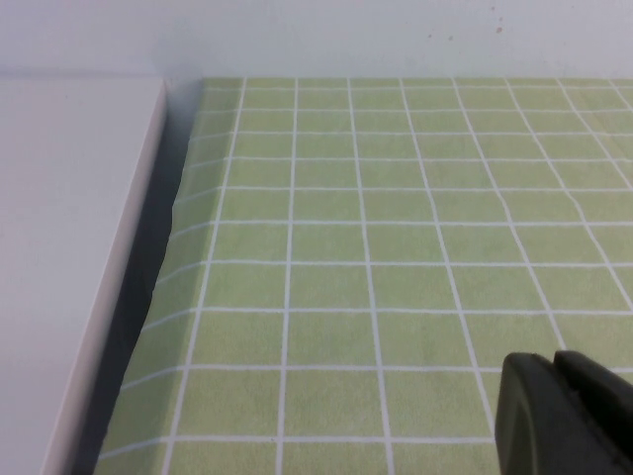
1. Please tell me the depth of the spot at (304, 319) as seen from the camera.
31.0 cm
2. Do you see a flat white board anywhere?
yep
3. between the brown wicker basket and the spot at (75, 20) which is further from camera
I can't see the brown wicker basket here.
